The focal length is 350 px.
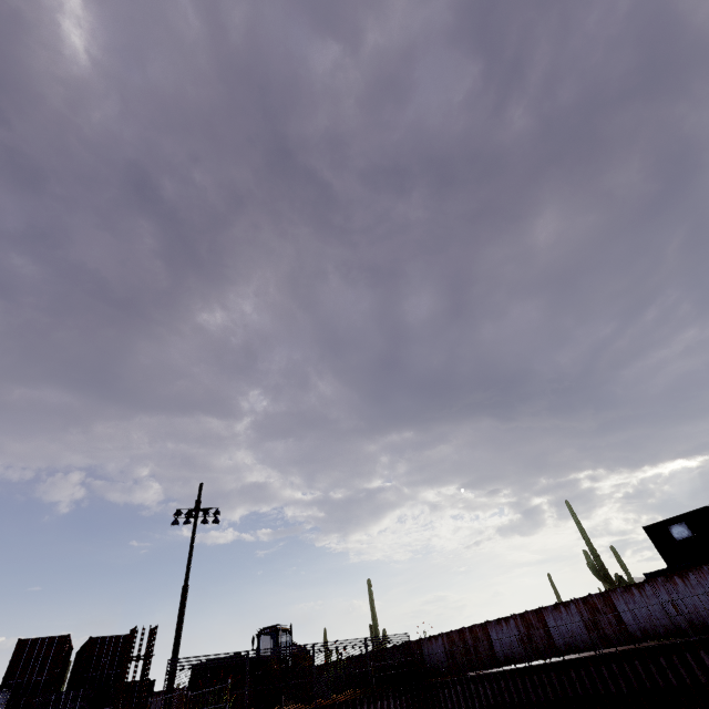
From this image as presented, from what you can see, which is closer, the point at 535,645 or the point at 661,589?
the point at 661,589

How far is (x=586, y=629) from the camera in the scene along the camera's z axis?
18.9m

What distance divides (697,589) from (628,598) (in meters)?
2.96

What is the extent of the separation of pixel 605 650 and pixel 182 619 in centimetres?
2253

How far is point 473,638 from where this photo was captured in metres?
23.1

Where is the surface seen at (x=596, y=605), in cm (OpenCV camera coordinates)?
(1289, 1336, 1888)

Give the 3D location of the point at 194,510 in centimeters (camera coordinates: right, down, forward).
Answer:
(-965, 938, 2138)

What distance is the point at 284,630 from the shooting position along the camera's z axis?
24734mm

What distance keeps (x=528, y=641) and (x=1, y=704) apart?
27442mm

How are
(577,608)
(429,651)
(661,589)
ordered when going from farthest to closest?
(429,651) > (577,608) > (661,589)

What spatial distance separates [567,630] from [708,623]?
6.38 metres

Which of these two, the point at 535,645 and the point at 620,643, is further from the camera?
the point at 535,645

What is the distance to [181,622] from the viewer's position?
18000 millimetres

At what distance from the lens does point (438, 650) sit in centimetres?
2467

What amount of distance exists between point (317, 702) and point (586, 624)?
14.6m

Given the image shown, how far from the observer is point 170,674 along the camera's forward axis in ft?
53.2

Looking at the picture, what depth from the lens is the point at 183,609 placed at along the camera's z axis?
18.4 meters

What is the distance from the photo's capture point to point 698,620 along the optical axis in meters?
15.9

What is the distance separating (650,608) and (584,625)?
3.47m

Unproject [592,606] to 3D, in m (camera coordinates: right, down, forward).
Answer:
(12.75, 13.52, 19.02)

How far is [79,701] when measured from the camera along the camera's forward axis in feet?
64.8

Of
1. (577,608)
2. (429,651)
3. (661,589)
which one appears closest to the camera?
(661,589)
